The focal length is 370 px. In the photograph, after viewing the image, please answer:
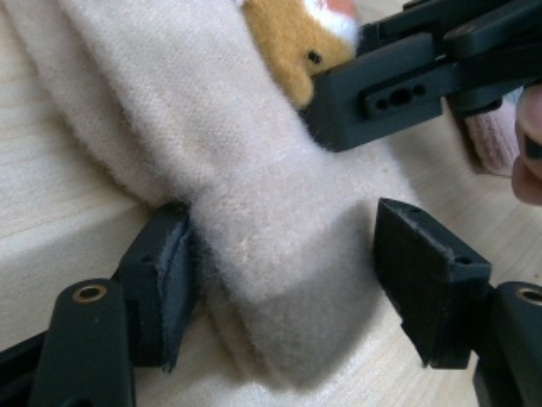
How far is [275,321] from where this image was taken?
0.313 feet

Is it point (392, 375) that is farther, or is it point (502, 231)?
point (502, 231)

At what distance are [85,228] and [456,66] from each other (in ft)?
0.354

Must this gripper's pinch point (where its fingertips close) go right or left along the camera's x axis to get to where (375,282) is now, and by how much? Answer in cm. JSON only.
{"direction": "right", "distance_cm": 2.3}

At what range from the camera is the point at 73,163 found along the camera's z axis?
0.100 metres

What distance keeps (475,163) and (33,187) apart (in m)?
0.230

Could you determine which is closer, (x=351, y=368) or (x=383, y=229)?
(x=383, y=229)

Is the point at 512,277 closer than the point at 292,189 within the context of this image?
No

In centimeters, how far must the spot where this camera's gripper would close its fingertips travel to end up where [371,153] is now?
3.8

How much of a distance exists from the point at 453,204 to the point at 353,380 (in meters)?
0.115

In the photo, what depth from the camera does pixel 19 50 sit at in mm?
102

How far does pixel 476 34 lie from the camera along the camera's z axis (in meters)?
0.093

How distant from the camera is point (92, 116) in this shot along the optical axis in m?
0.099

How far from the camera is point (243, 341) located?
0.102 m

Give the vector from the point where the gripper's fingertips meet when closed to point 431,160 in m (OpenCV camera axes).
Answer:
(0.081, -0.031, 0.087)

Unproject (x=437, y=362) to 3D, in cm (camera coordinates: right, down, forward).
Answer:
(3.4, 3.2, 7.6)

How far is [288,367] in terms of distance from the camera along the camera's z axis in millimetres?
97

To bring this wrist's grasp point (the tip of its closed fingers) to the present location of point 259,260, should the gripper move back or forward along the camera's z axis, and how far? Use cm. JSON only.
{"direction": "back", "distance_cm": 1.9}

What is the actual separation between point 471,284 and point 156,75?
85 millimetres

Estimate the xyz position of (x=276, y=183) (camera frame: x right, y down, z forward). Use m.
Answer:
(0.001, -0.005, 0.101)

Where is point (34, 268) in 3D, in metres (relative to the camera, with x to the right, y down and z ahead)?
(-0.058, 0.016, 0.086)

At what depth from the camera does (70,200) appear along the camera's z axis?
96mm

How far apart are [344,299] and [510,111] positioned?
20.1 cm

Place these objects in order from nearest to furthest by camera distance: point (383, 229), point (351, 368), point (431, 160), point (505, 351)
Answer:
point (505, 351) < point (383, 229) < point (351, 368) < point (431, 160)

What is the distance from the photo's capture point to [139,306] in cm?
6.5

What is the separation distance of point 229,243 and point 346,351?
0.047 metres

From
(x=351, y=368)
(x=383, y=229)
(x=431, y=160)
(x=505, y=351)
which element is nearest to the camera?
(x=505, y=351)
